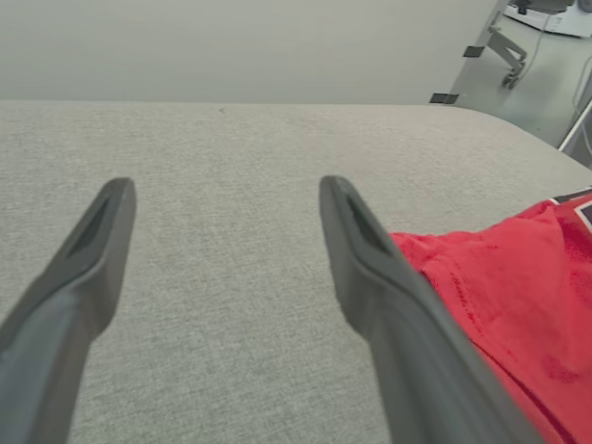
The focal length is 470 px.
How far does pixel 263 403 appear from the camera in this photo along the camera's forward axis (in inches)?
8.44

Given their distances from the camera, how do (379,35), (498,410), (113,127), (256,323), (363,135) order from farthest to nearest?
(379,35), (363,135), (113,127), (256,323), (498,410)

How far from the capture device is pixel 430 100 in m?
0.891

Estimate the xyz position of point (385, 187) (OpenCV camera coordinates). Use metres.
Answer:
(0.070, -0.029, 0.392)

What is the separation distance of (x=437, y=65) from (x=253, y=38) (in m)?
0.355

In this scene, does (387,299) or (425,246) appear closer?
(387,299)

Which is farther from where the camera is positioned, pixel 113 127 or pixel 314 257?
pixel 113 127

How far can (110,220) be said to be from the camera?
87mm

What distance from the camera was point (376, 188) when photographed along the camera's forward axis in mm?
388

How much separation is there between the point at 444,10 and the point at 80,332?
817mm

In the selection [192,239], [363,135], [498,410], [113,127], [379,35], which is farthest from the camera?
[379,35]

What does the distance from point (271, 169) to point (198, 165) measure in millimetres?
58

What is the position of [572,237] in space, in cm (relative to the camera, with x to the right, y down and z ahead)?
(17.0, 0.8, 32.8)

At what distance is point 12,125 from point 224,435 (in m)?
0.263

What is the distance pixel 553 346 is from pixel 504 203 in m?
0.187

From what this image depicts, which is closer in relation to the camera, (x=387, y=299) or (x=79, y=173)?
(x=387, y=299)

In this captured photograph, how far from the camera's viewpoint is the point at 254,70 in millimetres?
686

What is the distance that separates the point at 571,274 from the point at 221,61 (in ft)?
1.646

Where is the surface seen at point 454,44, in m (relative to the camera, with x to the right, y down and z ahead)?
(0.268, -0.302, 0.822)

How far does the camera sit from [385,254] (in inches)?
3.51

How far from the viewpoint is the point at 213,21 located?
603mm

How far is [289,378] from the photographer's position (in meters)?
0.228

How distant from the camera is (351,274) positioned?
0.089 meters
